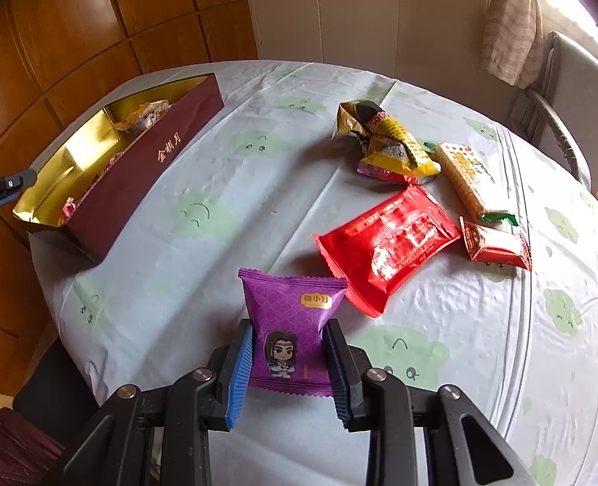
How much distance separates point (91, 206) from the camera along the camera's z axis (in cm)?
15.3

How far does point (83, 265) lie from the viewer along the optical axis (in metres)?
0.176

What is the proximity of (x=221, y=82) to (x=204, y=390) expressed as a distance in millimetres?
466

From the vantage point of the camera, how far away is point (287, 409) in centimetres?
11.5

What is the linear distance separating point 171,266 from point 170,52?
113.5 centimetres

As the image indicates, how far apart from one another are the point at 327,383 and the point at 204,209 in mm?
160

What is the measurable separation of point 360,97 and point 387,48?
100.7 cm

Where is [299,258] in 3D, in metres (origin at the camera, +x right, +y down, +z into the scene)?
(0.000, 0.010, 0.165)

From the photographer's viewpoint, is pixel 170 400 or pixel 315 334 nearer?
pixel 170 400

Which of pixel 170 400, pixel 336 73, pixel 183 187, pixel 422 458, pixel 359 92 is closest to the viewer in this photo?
pixel 170 400

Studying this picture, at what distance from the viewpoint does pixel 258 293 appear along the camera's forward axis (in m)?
0.115

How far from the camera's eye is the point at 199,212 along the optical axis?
19.6 cm

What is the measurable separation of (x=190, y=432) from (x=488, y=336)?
174mm

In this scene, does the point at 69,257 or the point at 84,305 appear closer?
the point at 84,305

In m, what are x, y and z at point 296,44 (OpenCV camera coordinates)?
(0.003, -1.095, 1.097)

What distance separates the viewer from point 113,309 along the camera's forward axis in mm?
151

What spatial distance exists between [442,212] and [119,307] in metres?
0.257

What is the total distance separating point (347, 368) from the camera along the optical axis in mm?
80

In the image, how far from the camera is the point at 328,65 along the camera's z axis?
0.378 metres

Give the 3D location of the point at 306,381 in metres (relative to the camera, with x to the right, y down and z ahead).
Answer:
(0.004, 0.061, 0.102)

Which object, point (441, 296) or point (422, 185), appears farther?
point (422, 185)

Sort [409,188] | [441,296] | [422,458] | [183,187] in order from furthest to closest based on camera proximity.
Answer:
1. [183,187]
2. [409,188]
3. [441,296]
4. [422,458]

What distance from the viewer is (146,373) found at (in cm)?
12.6
